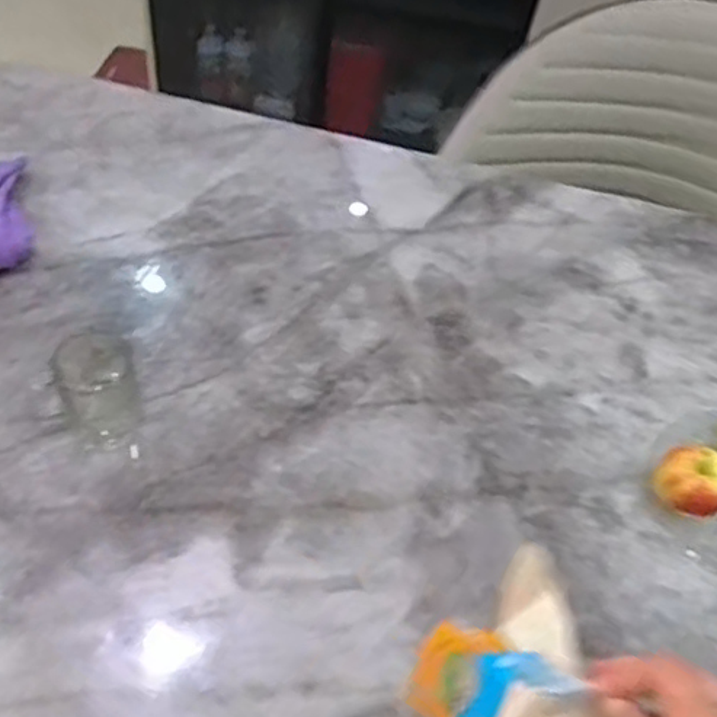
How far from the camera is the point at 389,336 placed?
0.953m

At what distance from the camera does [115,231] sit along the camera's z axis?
100.0cm

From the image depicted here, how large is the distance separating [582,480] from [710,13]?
625mm

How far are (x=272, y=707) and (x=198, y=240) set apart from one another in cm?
57.1

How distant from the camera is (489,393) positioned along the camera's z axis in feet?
3.028

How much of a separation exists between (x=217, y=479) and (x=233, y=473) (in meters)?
0.018

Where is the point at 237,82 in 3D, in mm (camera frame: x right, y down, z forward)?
(-331, -726, 2212)

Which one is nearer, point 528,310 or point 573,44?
point 528,310

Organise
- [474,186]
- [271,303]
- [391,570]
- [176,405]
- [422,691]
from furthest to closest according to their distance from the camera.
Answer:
[474,186] → [271,303] → [176,405] → [391,570] → [422,691]

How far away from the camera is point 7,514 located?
0.755 meters

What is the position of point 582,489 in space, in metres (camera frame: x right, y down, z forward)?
(0.219, 0.135, 0.868)

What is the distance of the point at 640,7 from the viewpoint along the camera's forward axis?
113.7 cm

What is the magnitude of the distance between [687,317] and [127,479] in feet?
2.140

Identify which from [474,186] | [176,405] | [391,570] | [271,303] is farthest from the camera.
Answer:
[474,186]

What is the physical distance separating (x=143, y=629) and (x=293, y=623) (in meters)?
0.139

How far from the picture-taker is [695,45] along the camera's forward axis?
3.726 feet

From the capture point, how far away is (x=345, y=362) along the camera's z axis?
0.923m

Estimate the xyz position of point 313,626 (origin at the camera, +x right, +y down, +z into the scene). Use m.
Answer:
(-0.042, 0.249, 0.741)

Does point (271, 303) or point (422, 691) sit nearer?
point (422, 691)

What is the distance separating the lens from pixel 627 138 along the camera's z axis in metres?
1.152

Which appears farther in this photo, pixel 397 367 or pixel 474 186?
pixel 474 186

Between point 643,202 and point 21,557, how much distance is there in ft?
2.858

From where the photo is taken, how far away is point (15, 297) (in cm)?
92.8
